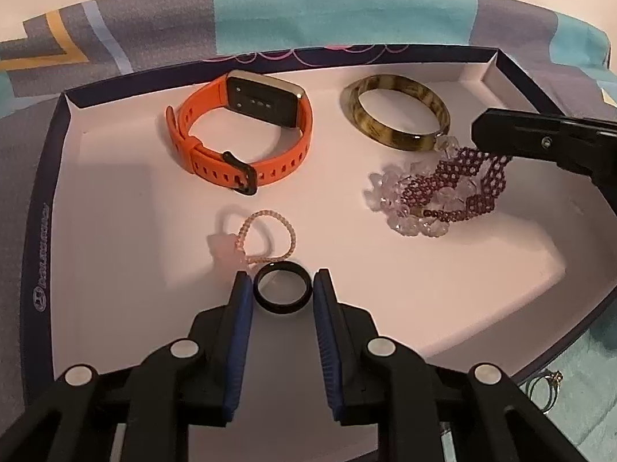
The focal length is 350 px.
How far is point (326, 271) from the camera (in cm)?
11.9
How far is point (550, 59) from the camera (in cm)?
34.5
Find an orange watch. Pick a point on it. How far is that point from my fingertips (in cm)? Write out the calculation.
Where the fingertips would meet: at (279, 283), depth ≈ 13.1 cm
Orange watch: at (256, 95), depth ≈ 17.7 cm
Forward = object depth - fingertip depth = 17.7 - 13.1 = 4.6 cm
Right of the fingertips ≈ -1.2 cm
Down from the fingertips ≈ -8.5 cm
Straight-line distance = √(forward² + right² + down²) = √(4.6² + (-1.2)² + (-8.5)²) = 9.7 cm
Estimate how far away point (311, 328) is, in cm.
12.4
